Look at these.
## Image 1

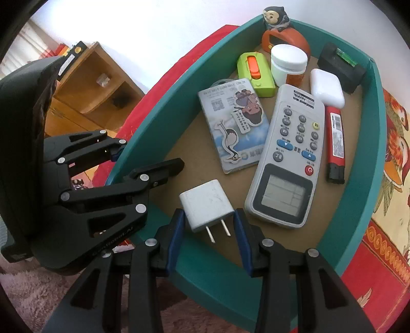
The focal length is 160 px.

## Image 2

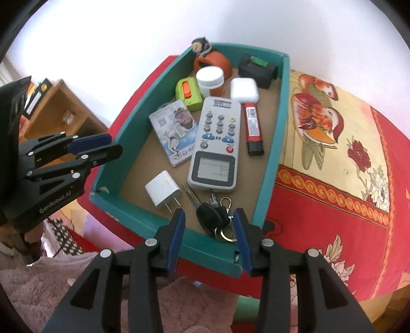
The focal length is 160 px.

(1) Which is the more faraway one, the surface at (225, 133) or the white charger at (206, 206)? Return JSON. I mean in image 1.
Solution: {"value": "surface at (225, 133)"}
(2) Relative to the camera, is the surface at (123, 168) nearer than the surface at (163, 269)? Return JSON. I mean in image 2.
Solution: {"value": false}
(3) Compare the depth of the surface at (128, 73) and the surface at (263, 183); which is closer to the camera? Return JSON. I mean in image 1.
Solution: {"value": "surface at (263, 183)"}
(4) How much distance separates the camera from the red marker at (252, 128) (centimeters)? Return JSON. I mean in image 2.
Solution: {"value_cm": 18.8}
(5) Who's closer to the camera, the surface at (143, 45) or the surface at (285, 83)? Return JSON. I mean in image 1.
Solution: {"value": "surface at (285, 83)"}
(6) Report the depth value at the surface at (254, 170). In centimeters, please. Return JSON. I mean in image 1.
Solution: {"value_cm": 13.6}
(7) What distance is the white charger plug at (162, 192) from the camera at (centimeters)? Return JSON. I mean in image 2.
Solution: {"value_cm": 16.9}
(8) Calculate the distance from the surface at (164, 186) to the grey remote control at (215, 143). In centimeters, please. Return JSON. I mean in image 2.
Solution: {"value_cm": 7.5}
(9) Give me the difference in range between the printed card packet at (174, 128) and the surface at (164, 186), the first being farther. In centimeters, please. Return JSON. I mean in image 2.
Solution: {"value_cm": 3.2}
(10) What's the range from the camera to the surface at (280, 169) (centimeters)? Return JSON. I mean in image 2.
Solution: {"value_cm": 17.7}
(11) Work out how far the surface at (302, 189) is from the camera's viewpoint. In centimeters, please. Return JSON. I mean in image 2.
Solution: {"value_cm": 16.4}
